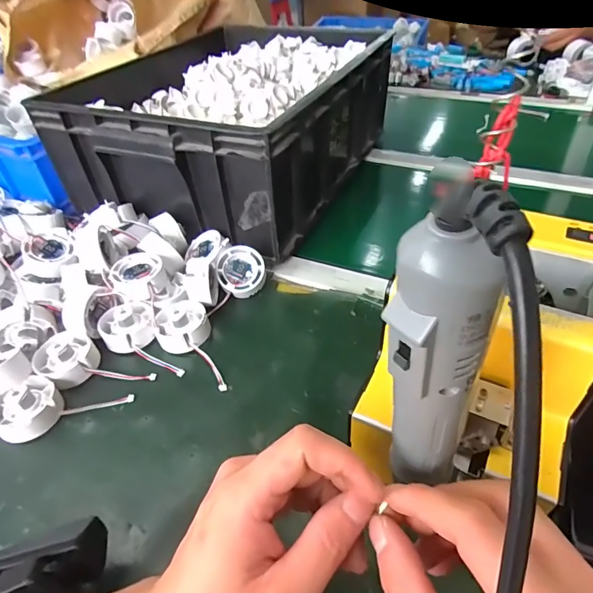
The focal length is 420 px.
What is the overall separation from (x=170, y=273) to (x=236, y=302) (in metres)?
0.083

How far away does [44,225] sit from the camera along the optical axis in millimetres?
580

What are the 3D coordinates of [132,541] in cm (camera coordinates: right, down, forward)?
(-11.8, 17.7, 30.6)

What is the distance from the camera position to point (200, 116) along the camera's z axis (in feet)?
1.945

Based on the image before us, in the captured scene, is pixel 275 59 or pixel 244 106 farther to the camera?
pixel 275 59

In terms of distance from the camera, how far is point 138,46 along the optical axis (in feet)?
2.390

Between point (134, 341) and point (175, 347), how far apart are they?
0.042m

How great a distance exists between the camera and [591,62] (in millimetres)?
927

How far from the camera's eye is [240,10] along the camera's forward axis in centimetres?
87.6

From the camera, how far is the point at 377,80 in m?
0.691

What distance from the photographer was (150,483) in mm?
338

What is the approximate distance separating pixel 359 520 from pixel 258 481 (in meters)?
0.052

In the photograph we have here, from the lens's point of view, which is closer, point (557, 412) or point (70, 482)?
point (557, 412)

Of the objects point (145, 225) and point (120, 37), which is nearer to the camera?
point (145, 225)

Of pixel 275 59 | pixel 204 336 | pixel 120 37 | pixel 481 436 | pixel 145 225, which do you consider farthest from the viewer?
pixel 120 37

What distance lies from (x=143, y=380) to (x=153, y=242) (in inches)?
6.44

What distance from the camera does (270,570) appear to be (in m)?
0.180

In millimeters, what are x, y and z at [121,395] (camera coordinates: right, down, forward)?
(-164, 93, 398)

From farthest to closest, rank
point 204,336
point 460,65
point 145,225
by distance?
point 460,65, point 145,225, point 204,336

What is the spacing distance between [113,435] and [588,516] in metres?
0.409

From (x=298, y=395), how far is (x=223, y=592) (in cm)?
21.2

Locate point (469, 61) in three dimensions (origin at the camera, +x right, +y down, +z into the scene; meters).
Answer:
(0.421, -0.572, 1.035)

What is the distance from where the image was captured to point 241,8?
0.874 m
